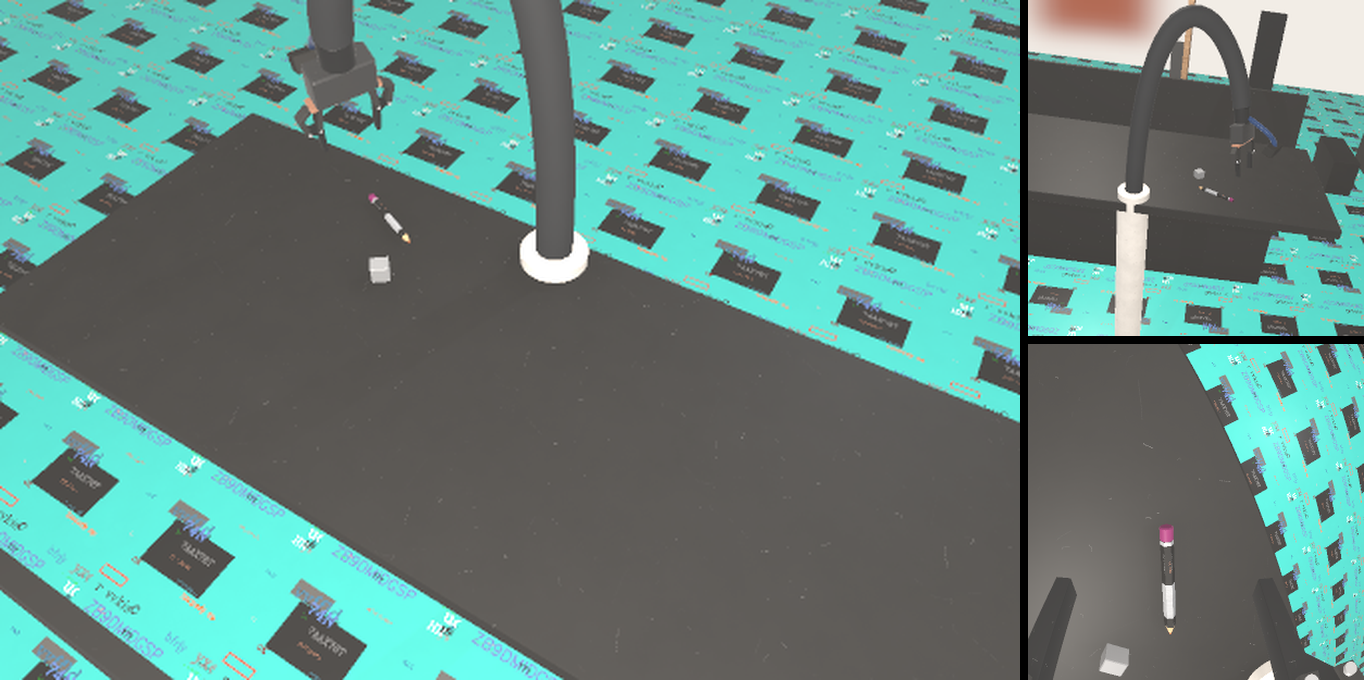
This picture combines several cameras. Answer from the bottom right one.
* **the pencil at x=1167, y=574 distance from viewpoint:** 19.5 centimetres
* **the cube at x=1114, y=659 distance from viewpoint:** 20.5 centimetres
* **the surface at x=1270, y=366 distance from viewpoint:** 104.9 centimetres
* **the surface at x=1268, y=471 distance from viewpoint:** 121.3 centimetres
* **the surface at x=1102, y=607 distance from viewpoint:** 20.6 centimetres
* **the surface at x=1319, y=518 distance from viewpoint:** 137.5 centimetres
